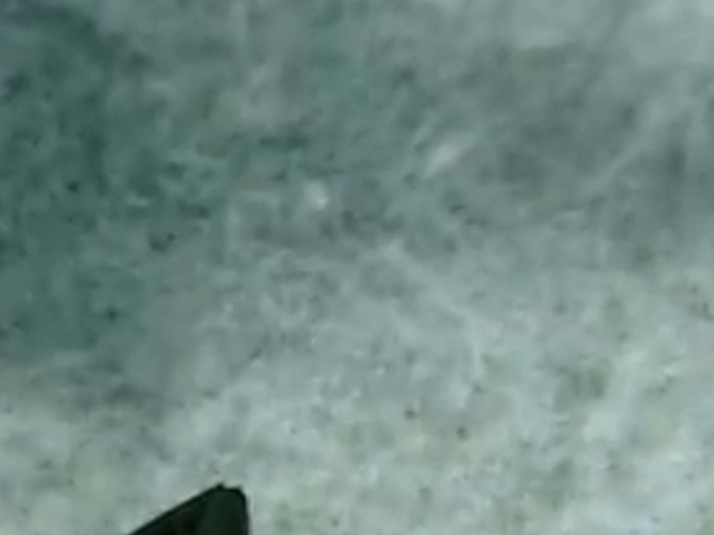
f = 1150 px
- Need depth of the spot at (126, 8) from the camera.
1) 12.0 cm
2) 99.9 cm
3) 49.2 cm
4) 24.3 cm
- 1
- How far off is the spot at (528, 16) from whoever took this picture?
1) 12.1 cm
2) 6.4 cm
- 1
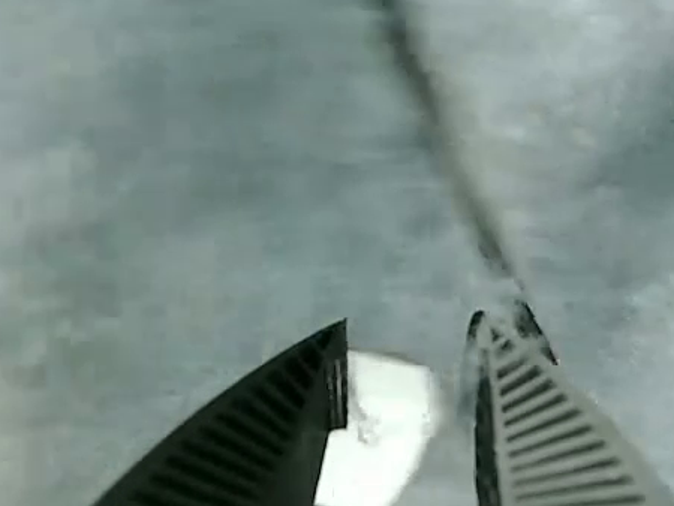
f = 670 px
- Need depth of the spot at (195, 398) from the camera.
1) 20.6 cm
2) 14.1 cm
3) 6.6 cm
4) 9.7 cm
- 1
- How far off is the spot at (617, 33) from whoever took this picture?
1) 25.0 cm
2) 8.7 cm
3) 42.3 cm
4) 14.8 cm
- 4
